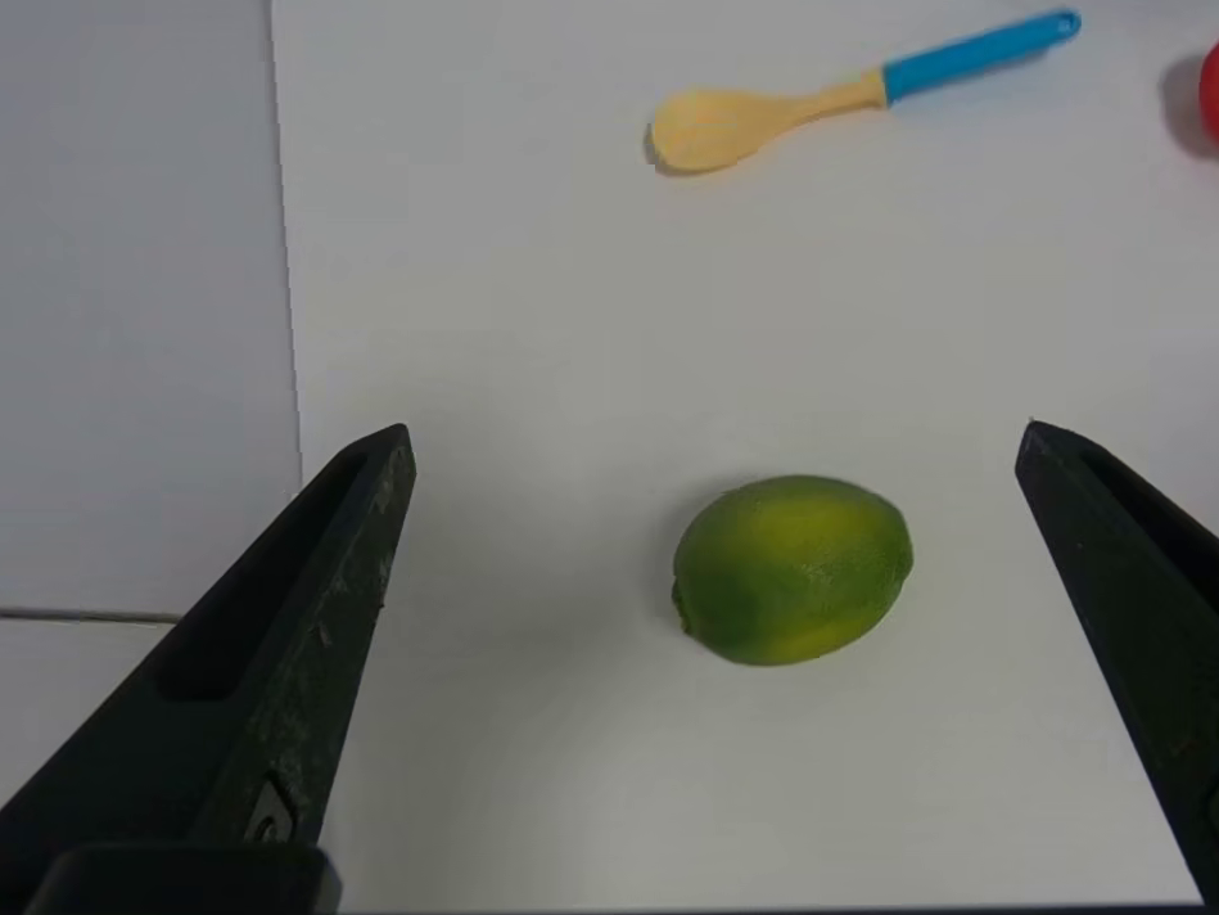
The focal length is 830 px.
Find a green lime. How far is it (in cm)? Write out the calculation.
Position in the image: (790, 568)
Opposite edges: (671, 598), (909, 539)
Apparent size = √((909 - 671)² + (598 - 539)²) = 245 px
Real size ≈ 8.5 cm
Distance = focal length × real size / apparent size = 830 × 8.5 / 245 = 28.8 cm
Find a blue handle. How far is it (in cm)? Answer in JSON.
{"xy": [978, 55], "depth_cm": 33.4}
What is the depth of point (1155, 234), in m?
0.314
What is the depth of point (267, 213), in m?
0.457
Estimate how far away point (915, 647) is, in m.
0.310
